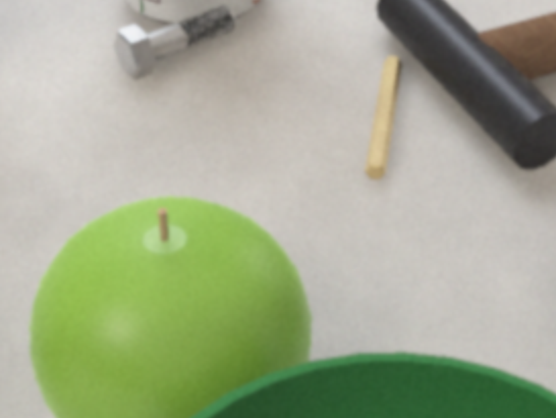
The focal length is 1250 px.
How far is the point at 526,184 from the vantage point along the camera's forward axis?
47.3cm

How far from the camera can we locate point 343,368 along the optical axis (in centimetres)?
32.6

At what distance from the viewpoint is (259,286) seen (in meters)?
0.339

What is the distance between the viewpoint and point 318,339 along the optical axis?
41.4 cm

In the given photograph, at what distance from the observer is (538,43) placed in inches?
19.93

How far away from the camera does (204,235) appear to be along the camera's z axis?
0.344 m
